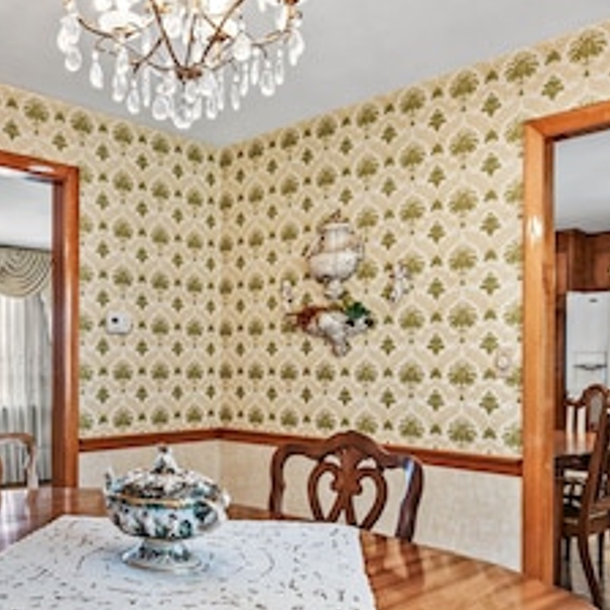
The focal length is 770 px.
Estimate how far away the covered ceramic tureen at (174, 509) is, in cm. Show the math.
Endpoints: (165, 446), (165, 571)
Physical size ≈ 25.2 cm
Size in pixels = 571 − 446 = 125 px
Distance from the camera = focal length × physical size ÷ size in pixels = 770 × 25.2 ÷ 125 = 155.2 cm
